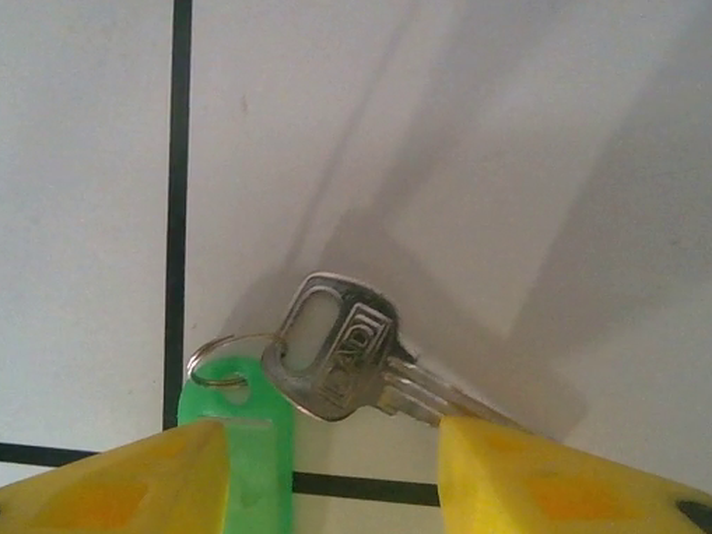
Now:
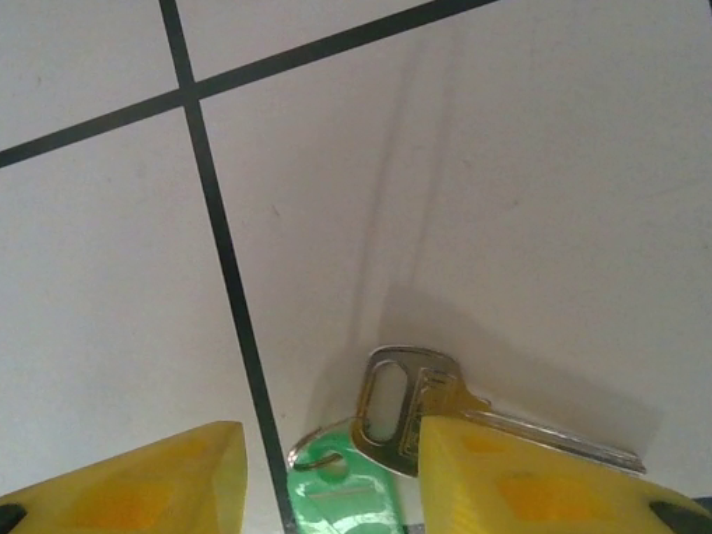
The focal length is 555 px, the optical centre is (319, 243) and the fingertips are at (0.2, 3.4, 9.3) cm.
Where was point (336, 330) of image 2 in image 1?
[275, 246]
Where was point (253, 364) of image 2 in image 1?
[177, 265]
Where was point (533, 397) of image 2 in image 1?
[464, 360]
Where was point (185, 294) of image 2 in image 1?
[122, 175]
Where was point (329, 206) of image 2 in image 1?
[303, 113]
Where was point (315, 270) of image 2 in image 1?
[270, 178]
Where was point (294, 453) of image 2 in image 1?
[194, 359]
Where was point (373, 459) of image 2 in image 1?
[283, 392]
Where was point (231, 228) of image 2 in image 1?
[191, 113]
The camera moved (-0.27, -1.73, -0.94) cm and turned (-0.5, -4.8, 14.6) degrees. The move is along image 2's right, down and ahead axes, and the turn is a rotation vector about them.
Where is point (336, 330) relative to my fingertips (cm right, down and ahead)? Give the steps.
In image 1: (275, 246)
Lens distortion: small
Without the rotation = (275, 246) rotated by (0.5, 4.8, -14.6) degrees = (323, 246)
Disparity in y = 246 - 330 = -84 px
Pixels from centre = 246 - 243 = 3 px
Depth = (focal length · move down - pixels from centre · move ahead) / disparity = (555 · (-1.73) - 3 · (-0.94)) / (-84) = (-960.15 - (-2.82)) / (-84) = -957.33 / (-84) = 11.4 cm
Right of the camera = (x - centre x) · depth / focal length = (336 - 319) · 11.4 / 555 = 0.3 cm
Down from the camera = (y - centre y) · depth / focal length = (330 - 243) · 11.4 / 555 = 1.8 cm
From the fingertips = (right, down, depth) - fingertips = (0.3, 1.8, 11.4) - (0.2, 3.4, 9.3) = (0.1, -1.6, 2.1) cm
Would closing now pinch that exact spot? no
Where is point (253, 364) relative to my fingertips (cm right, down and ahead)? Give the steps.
In image 1: (177, 265)
Lens distortion: small
Without the rotation = (177, 265) rotated by (0.5, 4.8, -14.6) degrees = (234, 289)
Disparity in y = 289 - 364 = -75 px
Pixels from centre = 289 - 243 = 46 px
Depth = (focal length · move down - pixels from centre · move ahead) / disparity = (555 · (-1.73) - 46 · (-0.94)) / (-75) = (-960.15 - (-43.24)) / (-75) = -916.91 / (-75) = 12.2 cm
Right of the camera = (x - centre x) · depth / focal length = (253 - 319) · 12.2 / 555 = -1.5 cm
Down from the camera = (y - centre y) · depth / focal length = (364 - 243) · 12.2 / 555 = 2.7 cm
From the fingertips = (right, down, depth) - fingertips = (-1.5, 2.7, 12.2) - (0.2, 3.4, 9.3) = (-1.7, -0.7, 2.9) cm
Would closing now pinch that exact spot? no
